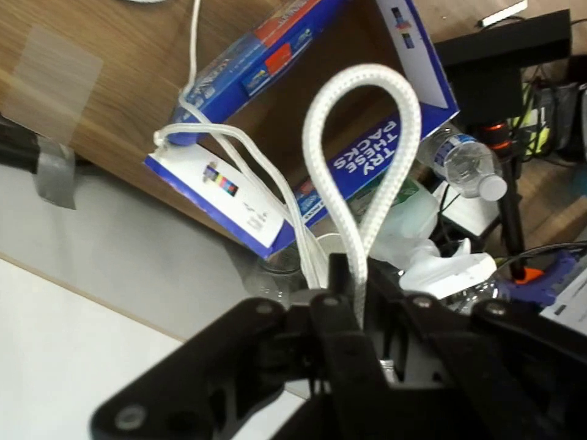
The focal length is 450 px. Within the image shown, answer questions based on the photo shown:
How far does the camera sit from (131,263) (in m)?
0.552

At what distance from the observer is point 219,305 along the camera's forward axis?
60.4 cm

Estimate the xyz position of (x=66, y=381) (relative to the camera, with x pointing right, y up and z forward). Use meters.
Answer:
(-0.194, -0.139, 0.374)

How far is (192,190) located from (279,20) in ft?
0.587

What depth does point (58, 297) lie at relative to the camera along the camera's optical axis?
436 mm

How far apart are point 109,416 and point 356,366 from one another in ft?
0.161

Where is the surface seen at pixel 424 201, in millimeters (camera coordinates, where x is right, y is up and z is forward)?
(174, 24, 609)

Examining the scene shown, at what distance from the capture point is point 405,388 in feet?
0.319

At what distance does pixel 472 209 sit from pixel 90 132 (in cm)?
59.0

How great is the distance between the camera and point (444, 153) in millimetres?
580

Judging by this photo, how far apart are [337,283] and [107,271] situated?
16.82 inches

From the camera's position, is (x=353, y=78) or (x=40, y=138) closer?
(x=353, y=78)

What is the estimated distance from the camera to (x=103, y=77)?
23.04 inches

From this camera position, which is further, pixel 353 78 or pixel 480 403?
pixel 353 78

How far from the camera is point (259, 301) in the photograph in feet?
0.408

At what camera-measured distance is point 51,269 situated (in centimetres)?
45.8

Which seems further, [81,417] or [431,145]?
[431,145]
